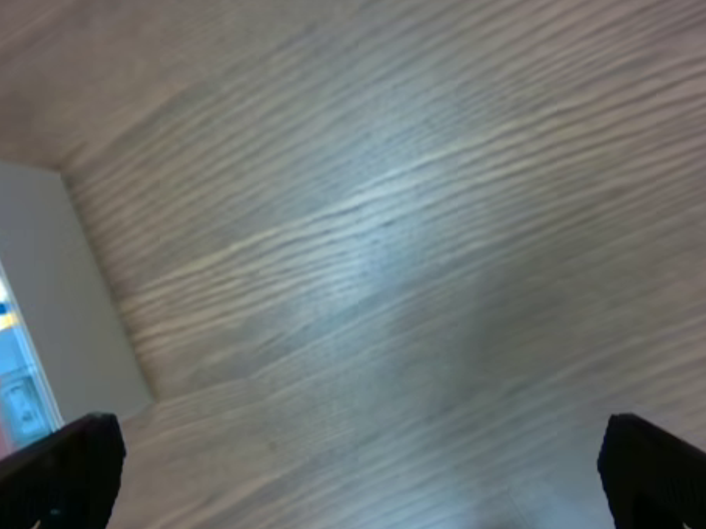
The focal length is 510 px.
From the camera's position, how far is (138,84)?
0.373 meters

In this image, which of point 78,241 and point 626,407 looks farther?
point 78,241

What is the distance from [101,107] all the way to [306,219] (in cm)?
18.0

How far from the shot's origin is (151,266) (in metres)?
0.376

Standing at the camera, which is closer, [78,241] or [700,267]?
[700,267]

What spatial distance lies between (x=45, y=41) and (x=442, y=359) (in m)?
0.383

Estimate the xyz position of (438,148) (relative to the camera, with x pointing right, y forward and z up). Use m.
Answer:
(0.058, 0.342, 0.079)

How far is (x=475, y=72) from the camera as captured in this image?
33.7cm

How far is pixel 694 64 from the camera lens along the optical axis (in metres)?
0.318

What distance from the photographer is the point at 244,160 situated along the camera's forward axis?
363mm

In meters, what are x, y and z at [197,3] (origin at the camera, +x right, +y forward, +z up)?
(-0.113, 0.364, 0.191)

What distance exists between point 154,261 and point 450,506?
0.906ft

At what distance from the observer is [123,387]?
13.87 inches

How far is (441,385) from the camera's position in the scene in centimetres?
34.8

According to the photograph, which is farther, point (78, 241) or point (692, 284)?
point (78, 241)

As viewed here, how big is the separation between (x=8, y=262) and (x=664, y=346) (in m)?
0.413

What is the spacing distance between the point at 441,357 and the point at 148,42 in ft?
1.029

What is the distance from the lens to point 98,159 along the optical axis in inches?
14.93

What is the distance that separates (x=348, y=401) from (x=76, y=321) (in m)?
0.191

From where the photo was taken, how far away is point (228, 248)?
36.7 cm

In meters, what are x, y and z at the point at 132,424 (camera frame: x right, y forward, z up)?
(-0.167, 0.382, -0.121)
